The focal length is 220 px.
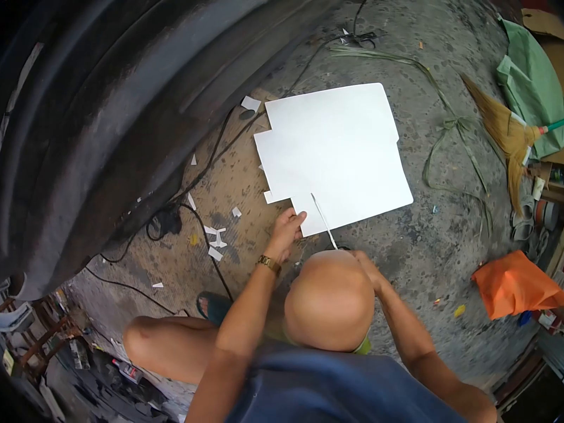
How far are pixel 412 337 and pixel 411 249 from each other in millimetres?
359

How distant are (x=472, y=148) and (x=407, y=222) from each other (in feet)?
1.25

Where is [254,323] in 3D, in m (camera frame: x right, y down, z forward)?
(-0.051, 0.199, 0.349)

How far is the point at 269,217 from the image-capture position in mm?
599

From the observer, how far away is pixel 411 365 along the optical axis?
30.2 centimetres

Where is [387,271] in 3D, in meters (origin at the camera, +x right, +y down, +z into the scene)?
(0.346, 0.196, 0.631)

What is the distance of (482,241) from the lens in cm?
57.8

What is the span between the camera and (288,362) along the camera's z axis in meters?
0.29

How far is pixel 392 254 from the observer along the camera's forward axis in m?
0.61

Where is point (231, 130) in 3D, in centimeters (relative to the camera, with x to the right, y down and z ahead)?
(-14.0, -21.9, 55.0)

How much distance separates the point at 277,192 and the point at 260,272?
195mm

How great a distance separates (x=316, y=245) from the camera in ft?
2.01

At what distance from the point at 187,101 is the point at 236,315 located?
13.46 inches

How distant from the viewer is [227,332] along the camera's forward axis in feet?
1.05

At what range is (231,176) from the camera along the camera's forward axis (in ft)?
1.91

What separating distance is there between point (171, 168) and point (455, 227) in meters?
0.91

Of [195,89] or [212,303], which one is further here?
[212,303]

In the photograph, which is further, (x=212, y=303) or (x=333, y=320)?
(x=212, y=303)

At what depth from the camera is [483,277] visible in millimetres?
560

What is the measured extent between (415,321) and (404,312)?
34 millimetres
